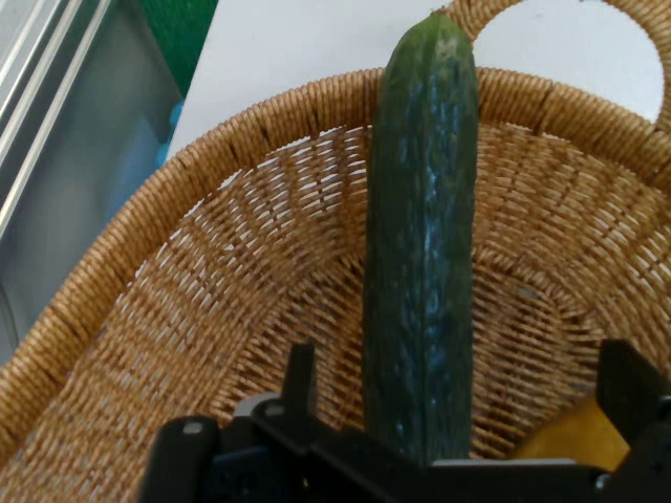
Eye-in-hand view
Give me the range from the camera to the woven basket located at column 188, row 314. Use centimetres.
27.3 centimetres
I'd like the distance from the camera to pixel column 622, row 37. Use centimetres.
38.0 centimetres
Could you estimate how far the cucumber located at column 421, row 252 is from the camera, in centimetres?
21.4 centimetres
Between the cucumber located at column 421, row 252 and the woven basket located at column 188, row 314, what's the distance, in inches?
4.4 inches
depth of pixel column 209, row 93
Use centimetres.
39.0 centimetres
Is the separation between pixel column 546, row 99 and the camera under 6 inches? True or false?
False
